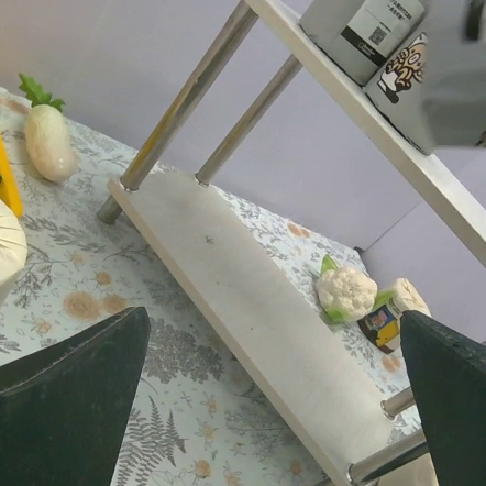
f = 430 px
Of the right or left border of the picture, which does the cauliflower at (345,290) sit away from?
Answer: left
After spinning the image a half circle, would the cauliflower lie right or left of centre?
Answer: left
